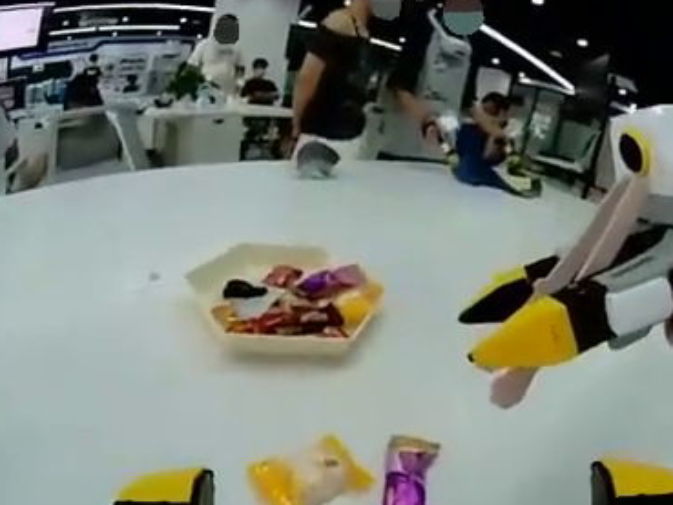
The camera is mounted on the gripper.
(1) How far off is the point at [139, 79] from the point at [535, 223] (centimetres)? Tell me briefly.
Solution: Approximately 602.2 cm.
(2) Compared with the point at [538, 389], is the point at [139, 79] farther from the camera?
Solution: Yes.
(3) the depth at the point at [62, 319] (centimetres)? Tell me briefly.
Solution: Estimated at 33.8 cm.
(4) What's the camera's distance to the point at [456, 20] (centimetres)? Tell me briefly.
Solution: The camera is 129.1 cm from the point at [456, 20].
